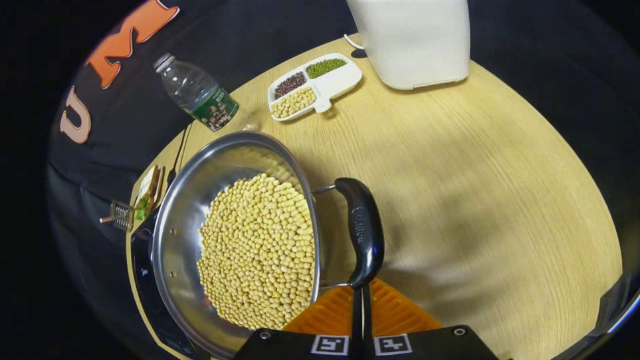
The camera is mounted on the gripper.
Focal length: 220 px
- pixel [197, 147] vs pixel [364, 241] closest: pixel [364, 241]
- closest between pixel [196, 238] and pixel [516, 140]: pixel [516, 140]
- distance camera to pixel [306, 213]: 20 centimetres
